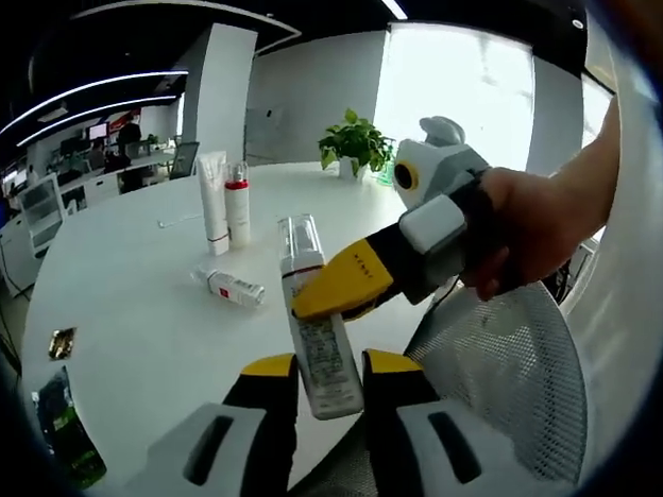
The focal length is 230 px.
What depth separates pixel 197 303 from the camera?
269mm

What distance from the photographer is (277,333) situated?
25.2cm

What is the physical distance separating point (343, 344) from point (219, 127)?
305.4 centimetres

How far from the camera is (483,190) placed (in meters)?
0.111

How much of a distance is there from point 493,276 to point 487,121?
243.0 cm

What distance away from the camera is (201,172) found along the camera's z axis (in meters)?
0.295

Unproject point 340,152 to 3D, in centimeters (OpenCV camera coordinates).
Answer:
(4.4, -47.6, 104.0)

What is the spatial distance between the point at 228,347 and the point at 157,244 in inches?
12.74

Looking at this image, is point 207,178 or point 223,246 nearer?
point 207,178

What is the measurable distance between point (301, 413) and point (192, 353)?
0.457ft

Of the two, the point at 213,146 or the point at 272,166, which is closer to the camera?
the point at 272,166

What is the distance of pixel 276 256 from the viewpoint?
0.400m

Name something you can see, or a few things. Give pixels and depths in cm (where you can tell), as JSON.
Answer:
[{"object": "pump bottle", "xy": [312, 325], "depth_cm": 10.5}, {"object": "table", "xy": [137, 314]}, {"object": "standing tubes", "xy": [219, 202], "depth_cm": 34.1}]

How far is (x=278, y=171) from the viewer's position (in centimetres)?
110.4

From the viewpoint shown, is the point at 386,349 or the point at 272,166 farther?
the point at 272,166

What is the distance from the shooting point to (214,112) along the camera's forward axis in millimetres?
2116

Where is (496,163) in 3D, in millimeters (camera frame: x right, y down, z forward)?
(1655, -863, 1677)

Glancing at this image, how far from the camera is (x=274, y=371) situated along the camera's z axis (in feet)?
0.294
